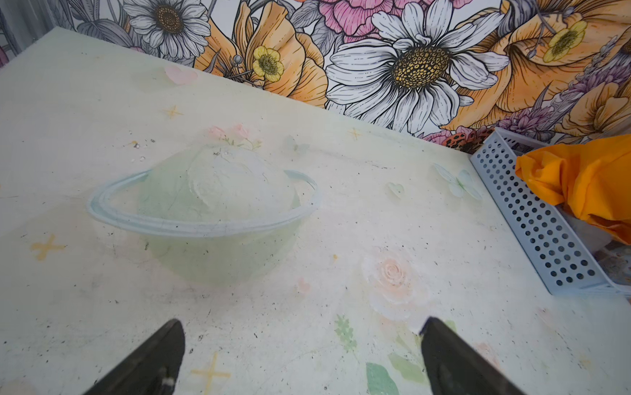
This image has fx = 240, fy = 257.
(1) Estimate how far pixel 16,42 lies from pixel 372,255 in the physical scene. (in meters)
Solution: 0.613
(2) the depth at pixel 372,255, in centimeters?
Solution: 35.0
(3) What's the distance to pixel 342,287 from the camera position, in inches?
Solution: 12.0
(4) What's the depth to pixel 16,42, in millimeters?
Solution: 349
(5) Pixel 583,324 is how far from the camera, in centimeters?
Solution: 43.4
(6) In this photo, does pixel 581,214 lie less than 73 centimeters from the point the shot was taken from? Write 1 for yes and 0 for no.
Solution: 1
